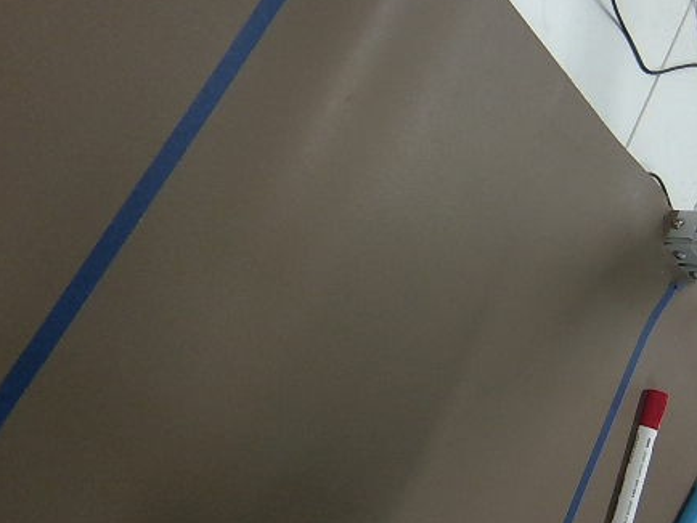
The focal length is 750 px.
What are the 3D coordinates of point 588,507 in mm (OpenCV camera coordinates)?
(184, 189, 567)

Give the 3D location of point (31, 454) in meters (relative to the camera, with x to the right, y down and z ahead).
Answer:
(-0.137, 0.083, 0.329)

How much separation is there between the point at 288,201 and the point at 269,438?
0.413ft

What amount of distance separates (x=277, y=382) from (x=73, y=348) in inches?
4.23

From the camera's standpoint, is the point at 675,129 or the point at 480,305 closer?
the point at 480,305

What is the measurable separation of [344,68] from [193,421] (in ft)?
0.659

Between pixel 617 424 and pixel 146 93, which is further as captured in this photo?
pixel 617 424

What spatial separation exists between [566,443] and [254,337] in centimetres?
27.8

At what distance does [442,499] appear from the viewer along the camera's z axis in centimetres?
47.6

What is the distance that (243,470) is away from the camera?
39.0cm

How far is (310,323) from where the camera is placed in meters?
0.406

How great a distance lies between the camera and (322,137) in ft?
1.312

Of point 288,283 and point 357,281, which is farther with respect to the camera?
point 357,281

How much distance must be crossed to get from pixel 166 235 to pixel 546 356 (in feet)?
0.965

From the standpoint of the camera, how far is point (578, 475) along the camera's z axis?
557 mm

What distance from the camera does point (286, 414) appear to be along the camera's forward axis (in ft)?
1.320

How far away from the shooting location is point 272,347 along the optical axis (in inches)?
15.49

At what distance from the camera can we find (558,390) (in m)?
0.535

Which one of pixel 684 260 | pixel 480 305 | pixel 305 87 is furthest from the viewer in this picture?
pixel 684 260

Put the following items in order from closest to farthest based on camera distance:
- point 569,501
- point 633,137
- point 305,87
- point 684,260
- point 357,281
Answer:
point 305,87
point 357,281
point 569,501
point 684,260
point 633,137

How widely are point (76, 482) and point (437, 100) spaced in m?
0.283

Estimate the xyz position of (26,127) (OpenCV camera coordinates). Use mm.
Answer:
(-134, -56, 316)

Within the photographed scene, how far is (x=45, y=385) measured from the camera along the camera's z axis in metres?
0.330
